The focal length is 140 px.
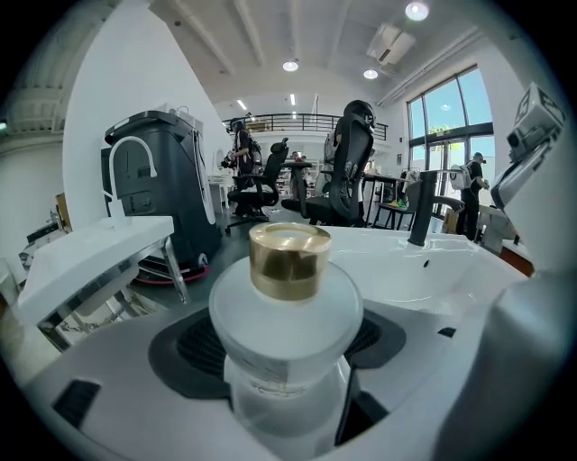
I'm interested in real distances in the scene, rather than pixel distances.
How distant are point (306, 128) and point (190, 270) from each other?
606.1cm

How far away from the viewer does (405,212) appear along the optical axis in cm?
110.1

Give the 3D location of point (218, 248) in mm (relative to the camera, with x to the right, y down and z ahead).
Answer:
(-610, 164, 1162)

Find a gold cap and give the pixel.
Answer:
(288, 260)

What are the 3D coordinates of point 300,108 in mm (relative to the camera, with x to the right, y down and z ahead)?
(610, -4947, 4402)

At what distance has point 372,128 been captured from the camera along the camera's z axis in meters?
0.665

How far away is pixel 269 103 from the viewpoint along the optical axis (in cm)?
438.9

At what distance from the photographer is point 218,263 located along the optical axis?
0.960 m

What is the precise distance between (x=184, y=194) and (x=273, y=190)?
98.0 cm

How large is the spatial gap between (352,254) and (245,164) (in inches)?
77.65

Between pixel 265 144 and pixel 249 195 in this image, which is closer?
pixel 249 195

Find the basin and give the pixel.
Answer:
(424,271)

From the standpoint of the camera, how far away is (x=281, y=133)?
15.448 feet

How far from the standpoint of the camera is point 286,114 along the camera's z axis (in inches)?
177.79

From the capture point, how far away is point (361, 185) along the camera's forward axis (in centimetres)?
84.8

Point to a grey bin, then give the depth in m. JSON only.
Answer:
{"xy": [163, 181], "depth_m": 0.546}

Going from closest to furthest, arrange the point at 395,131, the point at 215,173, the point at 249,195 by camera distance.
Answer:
the point at 249,195, the point at 215,173, the point at 395,131

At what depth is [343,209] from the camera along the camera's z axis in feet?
2.613

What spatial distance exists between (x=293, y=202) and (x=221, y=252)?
753 millimetres

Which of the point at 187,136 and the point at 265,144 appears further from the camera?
the point at 265,144
